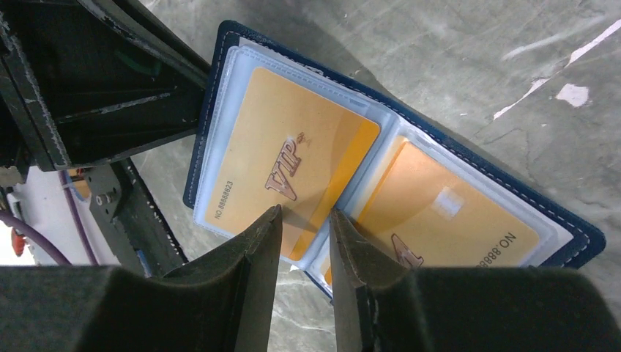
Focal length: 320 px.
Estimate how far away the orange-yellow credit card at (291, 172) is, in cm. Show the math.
True span: about 5.5 cm
Edges: (229, 141), (339, 196)
Apparent span = sqrt((339 - 229)^2 + (196 - 141)^2) = 123 px
Depth = focal length * true span / apparent span = 320 * 5.5 / 123 = 14.3 cm
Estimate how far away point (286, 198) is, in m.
0.15
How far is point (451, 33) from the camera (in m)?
0.11
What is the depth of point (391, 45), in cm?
12.2
